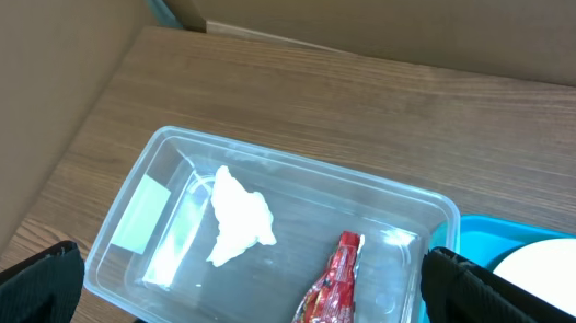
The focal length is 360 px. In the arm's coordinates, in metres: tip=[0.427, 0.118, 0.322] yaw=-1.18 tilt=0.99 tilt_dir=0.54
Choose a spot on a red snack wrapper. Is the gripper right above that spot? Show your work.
Red snack wrapper: at (324, 314)
Where the gripper would land: (315, 316)
Gap right in the image ≈ 0.009 m
Gap up in the image ≈ 0.002 m
Image right, in the arm's axes = (cos(yaw), sin(yaw)) = (cos(-1.18), sin(-1.18)) = (0.381, -0.925)
Image up, in the arm's axes = (-sin(yaw), cos(yaw)) = (0.925, 0.381)
Move = gap right · image right + gap up · image up = 0.009 · (0.381, -0.925) + 0.002 · (0.925, 0.381) = (0.005, -0.008) m
Target = tip + move = (0.427, 0.118) + (0.005, -0.008) = (0.432, 0.110) m
Length of the move = √(0.005² + (-0.008)²) = 0.009 m
Lined up (within 0.02 m)? 0.009 < 0.02, so yes
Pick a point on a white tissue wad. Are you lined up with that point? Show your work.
White tissue wad: at (242, 211)
Where the gripper would land: (315, 316)
Gap right in the image ≈ -0.071 m
Gap up in the image ≈ 0.104 m
Image right, in the arm's axes = (cos(yaw), sin(yaw)) = (cos(-1.18), sin(-1.18)) = (0.381, -0.925)
Image up, in the arm's axes = (-sin(yaw), cos(yaw)) = (0.925, 0.381)
Move = gap right · image right + gap up · image up = -0.071 · (0.381, -0.925) + 0.104 · (0.925, 0.381) = (0.069, 0.105) m
Target = tip + move = (0.427, 0.118) + (0.069, 0.105) = (0.496, 0.223) m
Length of the move = √(0.069² + 0.105²) = 0.126 m
Lined up (within 0.02 m)? 0.126 ≥ 0.02, so no
